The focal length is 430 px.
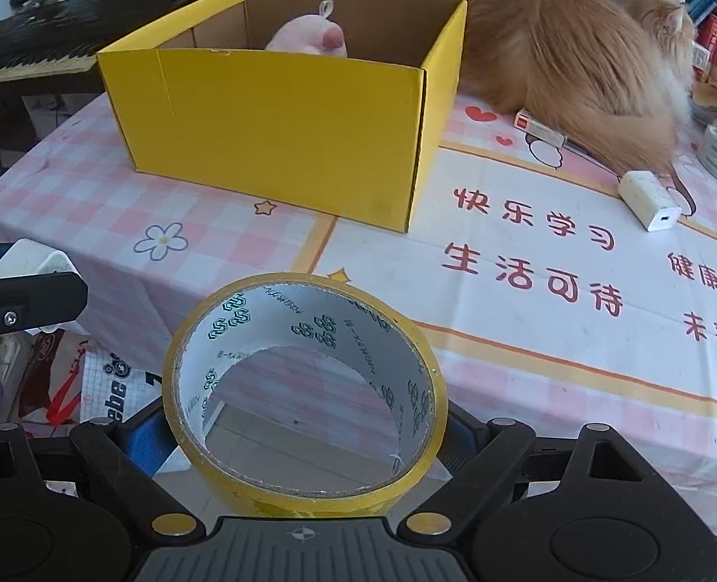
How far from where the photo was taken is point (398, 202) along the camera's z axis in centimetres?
26.8

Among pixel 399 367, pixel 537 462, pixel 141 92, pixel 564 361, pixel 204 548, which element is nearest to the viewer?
pixel 204 548

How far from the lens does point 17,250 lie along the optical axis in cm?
12.6

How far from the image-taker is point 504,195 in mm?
321

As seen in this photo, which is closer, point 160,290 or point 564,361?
point 564,361

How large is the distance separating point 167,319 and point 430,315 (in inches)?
7.10

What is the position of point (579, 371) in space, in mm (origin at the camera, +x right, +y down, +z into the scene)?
(132, 46, 229)

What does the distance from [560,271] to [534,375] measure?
87mm

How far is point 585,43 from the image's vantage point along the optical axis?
1.164 ft

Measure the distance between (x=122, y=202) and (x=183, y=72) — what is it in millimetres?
124

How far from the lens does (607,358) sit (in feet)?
0.767

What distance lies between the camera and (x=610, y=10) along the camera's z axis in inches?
14.63

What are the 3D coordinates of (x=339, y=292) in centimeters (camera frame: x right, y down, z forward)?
(-0.6, 0.0, 13.1)

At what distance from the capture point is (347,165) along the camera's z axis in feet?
0.839

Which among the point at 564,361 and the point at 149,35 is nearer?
the point at 564,361

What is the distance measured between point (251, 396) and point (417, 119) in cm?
23.4

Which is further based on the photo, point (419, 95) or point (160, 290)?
point (160, 290)

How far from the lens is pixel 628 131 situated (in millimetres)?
360

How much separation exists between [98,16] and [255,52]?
26.86 inches

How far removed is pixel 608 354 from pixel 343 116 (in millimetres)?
213

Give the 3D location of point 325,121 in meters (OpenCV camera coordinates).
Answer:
(-0.017, -0.097, 0.235)

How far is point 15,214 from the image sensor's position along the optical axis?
11.60 inches

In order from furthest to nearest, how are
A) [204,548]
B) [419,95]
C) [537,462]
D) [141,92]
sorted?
1. [141,92]
2. [419,95]
3. [537,462]
4. [204,548]
